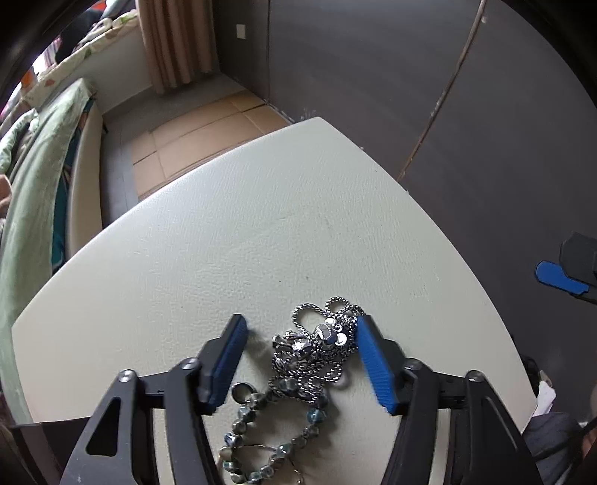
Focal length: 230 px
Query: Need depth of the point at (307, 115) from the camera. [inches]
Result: roughly 28.6 in
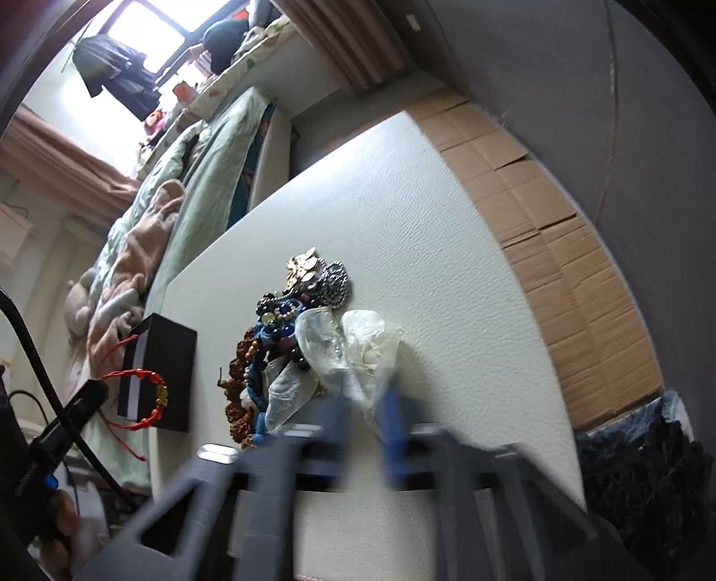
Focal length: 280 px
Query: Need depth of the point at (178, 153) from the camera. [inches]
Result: roughly 26.7 in
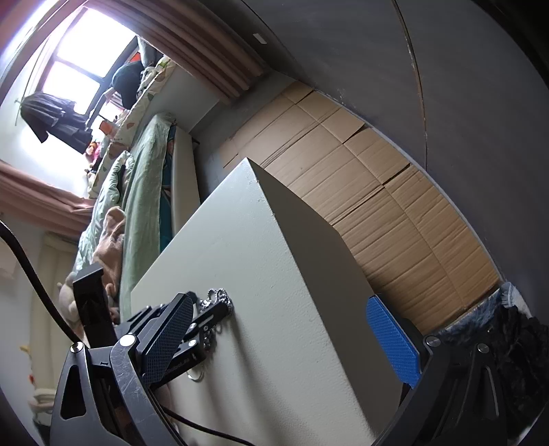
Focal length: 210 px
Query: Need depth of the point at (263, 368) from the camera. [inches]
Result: roughly 6.6 in
